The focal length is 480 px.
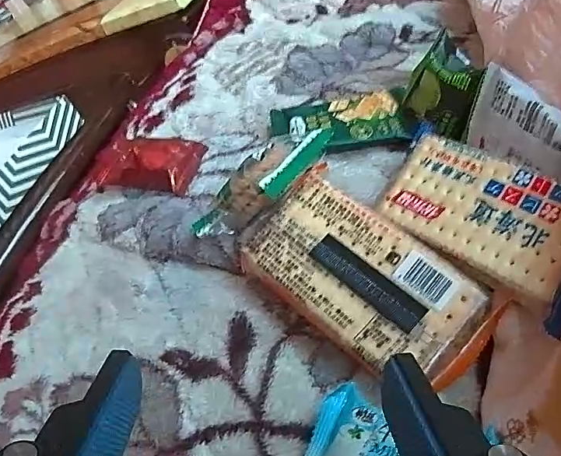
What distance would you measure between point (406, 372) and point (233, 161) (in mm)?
240

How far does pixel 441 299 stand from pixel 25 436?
237 mm

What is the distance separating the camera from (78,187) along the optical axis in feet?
1.354

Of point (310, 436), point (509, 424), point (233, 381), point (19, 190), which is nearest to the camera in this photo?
point (509, 424)

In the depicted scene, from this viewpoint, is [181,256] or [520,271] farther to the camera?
[181,256]

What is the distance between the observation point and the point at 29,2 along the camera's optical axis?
1331 mm

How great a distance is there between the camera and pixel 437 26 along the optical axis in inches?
15.26

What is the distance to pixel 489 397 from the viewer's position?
0.181m

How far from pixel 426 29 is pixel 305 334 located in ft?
0.943

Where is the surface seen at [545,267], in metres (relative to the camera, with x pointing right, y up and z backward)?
(0.109, -0.015, -0.176)

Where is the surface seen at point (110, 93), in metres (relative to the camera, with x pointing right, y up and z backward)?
(-0.181, 0.145, -0.477)

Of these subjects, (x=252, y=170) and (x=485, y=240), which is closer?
(x=485, y=240)

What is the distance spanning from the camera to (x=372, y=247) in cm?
21.1

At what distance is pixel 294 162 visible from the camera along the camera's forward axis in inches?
9.19

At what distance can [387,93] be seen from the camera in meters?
0.310

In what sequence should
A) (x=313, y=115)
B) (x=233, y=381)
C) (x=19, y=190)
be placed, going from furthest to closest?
(x=19, y=190)
(x=313, y=115)
(x=233, y=381)

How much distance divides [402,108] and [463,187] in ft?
0.324

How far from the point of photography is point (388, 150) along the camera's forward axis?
291 millimetres

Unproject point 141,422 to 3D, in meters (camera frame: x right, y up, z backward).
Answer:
(-0.068, -0.096, -0.216)

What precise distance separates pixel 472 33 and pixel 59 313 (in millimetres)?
390

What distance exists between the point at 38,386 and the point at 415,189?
0.244 meters

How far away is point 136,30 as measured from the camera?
0.703 meters

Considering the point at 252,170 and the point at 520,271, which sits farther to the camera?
the point at 252,170
